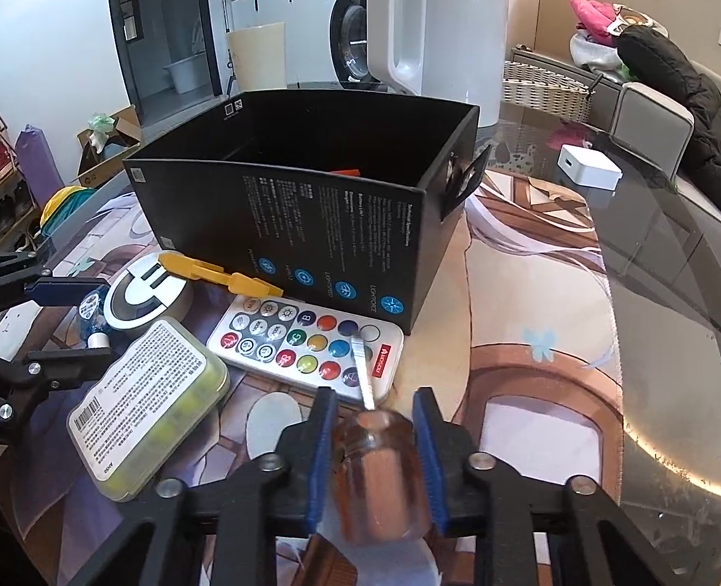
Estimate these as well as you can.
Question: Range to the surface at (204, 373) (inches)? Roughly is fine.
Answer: 5 inches

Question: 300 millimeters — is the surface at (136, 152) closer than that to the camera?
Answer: yes

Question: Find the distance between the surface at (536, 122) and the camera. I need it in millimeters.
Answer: 381 millimeters

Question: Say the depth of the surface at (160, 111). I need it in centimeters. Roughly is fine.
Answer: 222 centimeters

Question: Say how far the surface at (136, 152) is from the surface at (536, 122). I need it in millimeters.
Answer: 460 millimeters

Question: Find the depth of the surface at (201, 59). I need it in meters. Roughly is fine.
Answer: 2.50 meters

